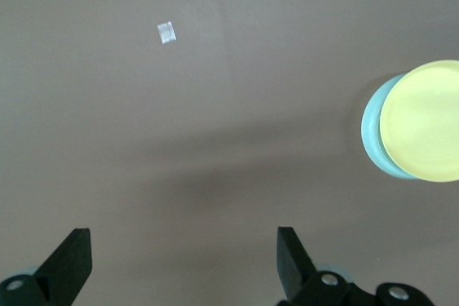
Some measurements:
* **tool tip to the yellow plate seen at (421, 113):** 443 millimetres
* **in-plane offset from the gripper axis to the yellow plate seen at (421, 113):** right: 327 millimetres, up: 39 millimetres
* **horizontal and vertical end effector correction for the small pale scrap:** left: 49 millimetres, up: 158 millimetres
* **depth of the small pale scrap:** 509 millimetres
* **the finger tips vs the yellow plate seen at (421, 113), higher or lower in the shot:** lower
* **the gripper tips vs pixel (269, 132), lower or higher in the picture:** lower
